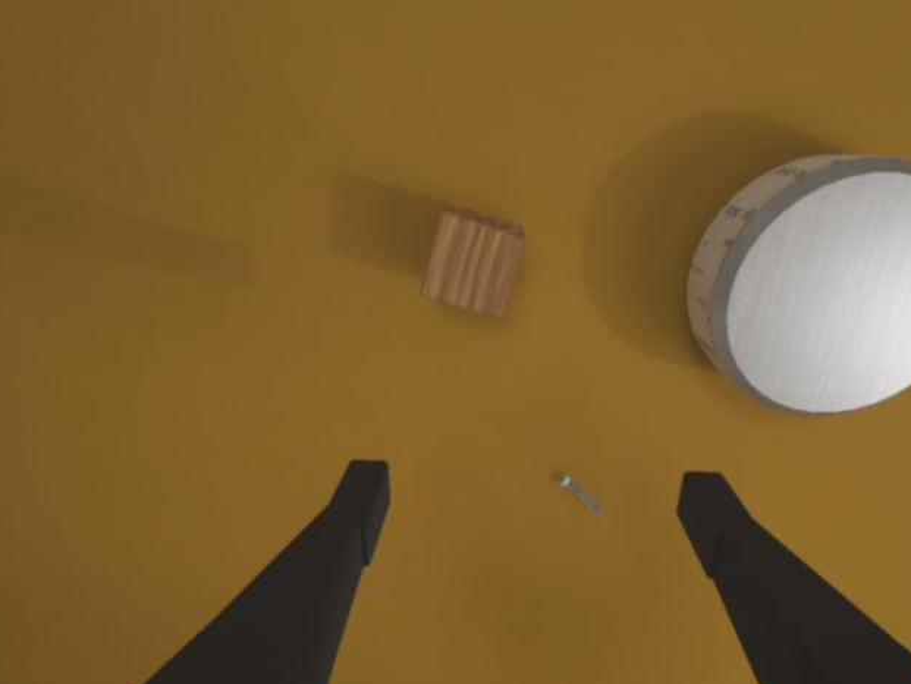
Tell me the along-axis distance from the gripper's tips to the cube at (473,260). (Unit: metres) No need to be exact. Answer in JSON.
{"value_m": 0.07}
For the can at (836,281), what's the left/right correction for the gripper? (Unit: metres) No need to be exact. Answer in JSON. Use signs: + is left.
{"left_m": -0.10}
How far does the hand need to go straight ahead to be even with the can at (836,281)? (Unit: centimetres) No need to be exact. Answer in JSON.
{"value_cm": 6}
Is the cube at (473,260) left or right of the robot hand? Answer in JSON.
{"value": "left"}
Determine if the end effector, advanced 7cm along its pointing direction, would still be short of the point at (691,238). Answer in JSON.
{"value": true}
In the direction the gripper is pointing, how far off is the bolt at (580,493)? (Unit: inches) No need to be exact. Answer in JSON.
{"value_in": 4}
